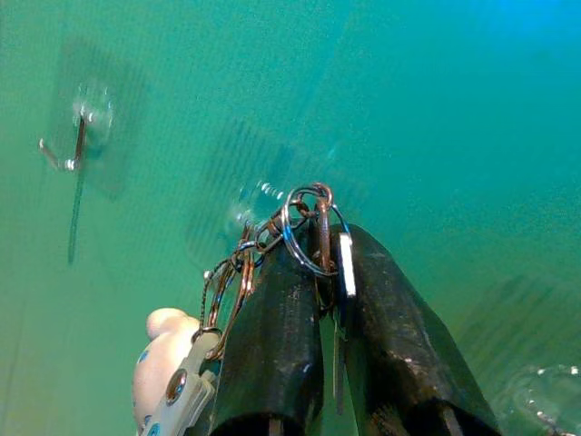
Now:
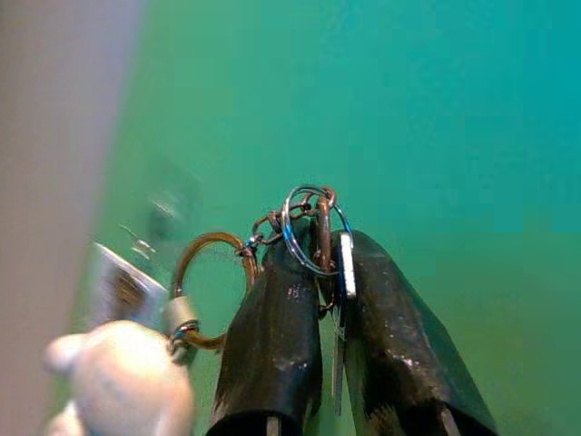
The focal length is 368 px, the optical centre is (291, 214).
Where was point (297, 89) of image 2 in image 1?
out of view
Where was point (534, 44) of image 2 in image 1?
out of view
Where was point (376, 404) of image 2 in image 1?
on the gripper
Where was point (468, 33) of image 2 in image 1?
out of view
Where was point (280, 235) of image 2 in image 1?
on the gripper
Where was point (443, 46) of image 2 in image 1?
out of view
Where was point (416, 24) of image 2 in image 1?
out of view
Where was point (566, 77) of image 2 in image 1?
out of view
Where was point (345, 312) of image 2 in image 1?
on the gripper
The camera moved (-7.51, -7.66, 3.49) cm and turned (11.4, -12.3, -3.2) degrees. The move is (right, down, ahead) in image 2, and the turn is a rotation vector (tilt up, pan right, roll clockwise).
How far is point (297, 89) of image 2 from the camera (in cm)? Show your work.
Same point in image 1: out of view, so can't triangulate
Depth by eye ≈ 15.0 cm
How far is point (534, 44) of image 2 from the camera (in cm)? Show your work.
Same point in image 1: out of view, so can't triangulate
Depth by eye ≈ 9.7 cm
